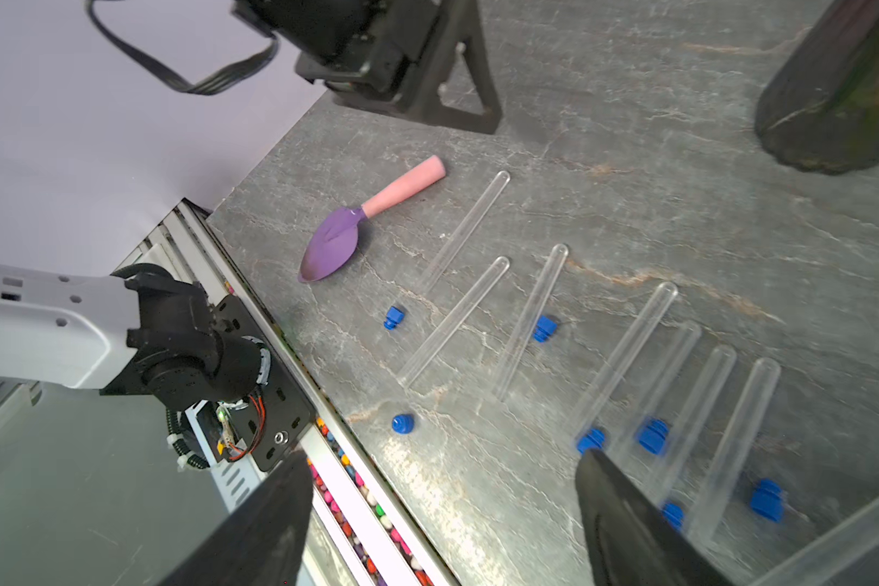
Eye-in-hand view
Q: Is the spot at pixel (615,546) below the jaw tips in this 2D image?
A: Yes.
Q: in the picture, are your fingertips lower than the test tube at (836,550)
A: No.
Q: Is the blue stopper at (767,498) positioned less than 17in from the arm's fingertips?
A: yes
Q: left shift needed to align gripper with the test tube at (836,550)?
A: no
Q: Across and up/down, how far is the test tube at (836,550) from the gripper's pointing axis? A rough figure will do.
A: The gripper should go 24cm to the right and 16cm down.
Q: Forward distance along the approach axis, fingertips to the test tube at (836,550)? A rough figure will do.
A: The test tube at (836,550) is 7cm ahead.
